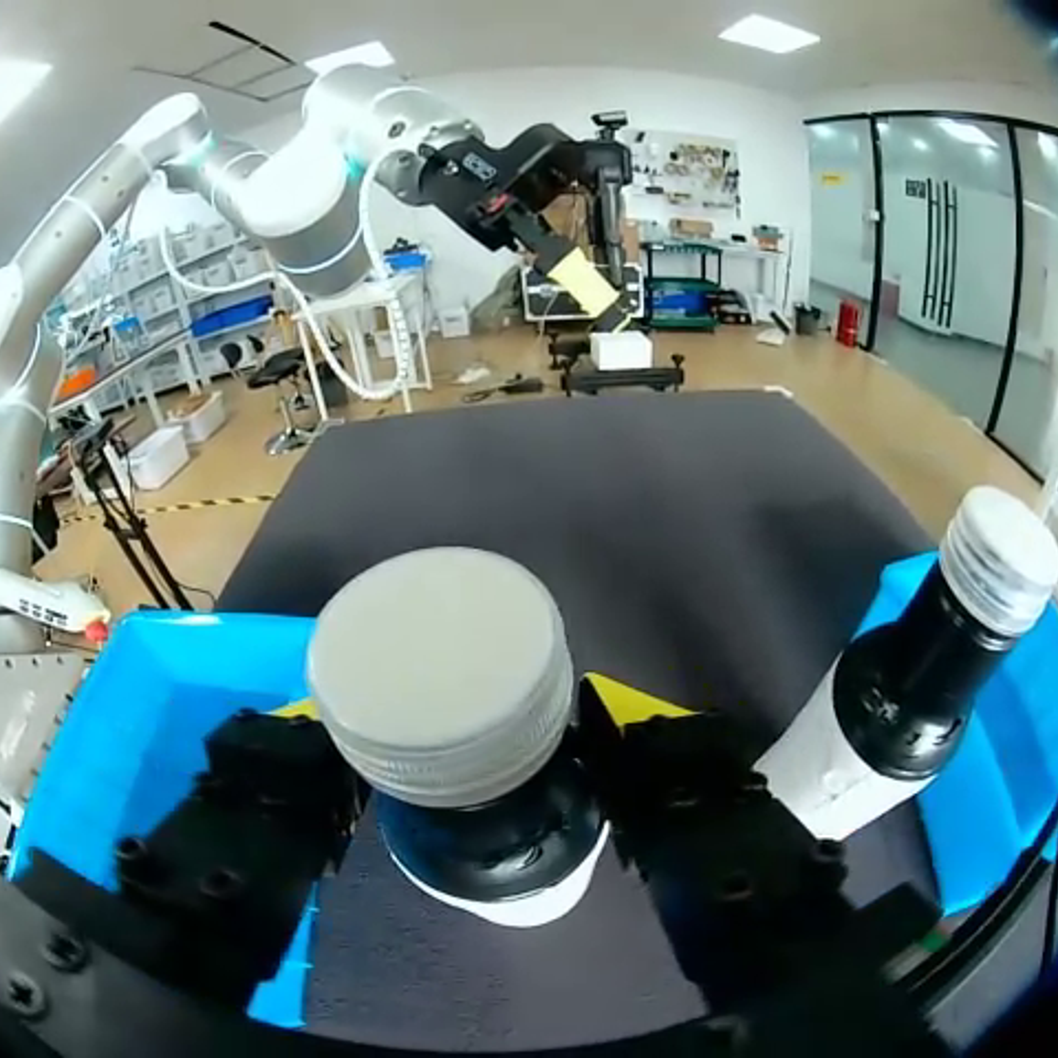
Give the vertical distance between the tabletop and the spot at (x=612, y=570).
Its height is 0.000 m.
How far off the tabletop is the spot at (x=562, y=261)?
Its height is 0.218 m.
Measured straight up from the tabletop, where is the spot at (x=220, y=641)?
Its height is 0.054 m.
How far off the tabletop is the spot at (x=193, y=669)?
It's 0.024 m up.
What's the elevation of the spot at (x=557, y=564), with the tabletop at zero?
Its height is 0.000 m.
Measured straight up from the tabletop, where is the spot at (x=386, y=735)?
It's 0.188 m up.
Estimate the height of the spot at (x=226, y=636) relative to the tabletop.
Its height is 0.059 m.
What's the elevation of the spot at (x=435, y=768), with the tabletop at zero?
It's 0.183 m up.
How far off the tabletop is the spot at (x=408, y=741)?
Its height is 0.188 m.
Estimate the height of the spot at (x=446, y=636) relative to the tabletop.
It's 0.191 m up.
